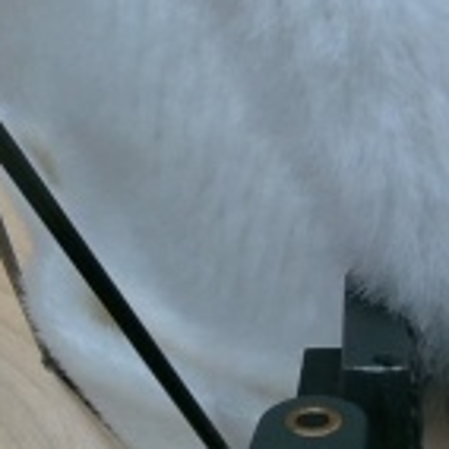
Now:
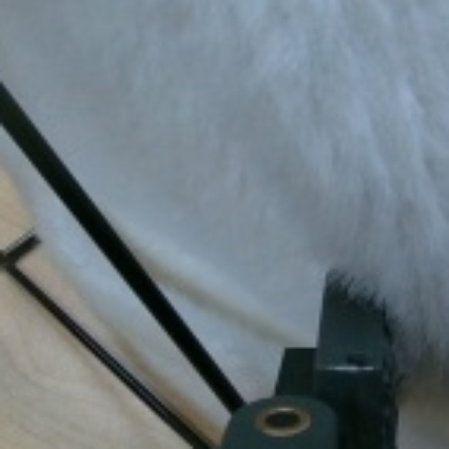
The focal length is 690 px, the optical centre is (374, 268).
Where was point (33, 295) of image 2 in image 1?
[76, 396]
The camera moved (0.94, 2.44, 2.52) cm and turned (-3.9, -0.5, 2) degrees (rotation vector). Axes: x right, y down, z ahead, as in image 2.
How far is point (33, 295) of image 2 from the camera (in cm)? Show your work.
In image 1: (76, 396)
Lens distortion: small
Corrected for the turn = (76, 396) rotated by (3.9, 0.5, -2) degrees = (90, 358)
Disparity in y = 358 - 295 = 63 px
Pixels from centre = 358 - 268 = 90 px
Depth = (focal length * move down - pixels from centre * move ahead) / disparity = (690 * 2.44 - 90 * 2.52) / 63 = (1683.6 - 226.8) / 63 = 1456.8 / 63 = 23.1 cm
